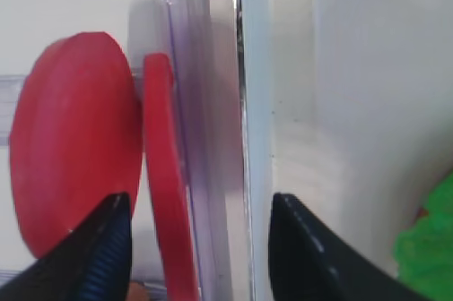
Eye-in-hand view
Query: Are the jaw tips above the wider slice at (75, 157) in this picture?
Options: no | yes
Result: no
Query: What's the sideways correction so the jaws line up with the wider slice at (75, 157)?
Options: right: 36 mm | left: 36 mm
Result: left: 36 mm
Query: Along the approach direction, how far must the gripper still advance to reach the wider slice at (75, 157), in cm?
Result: 1.2 cm
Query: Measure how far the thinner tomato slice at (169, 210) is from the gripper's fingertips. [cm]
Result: 0.9 cm
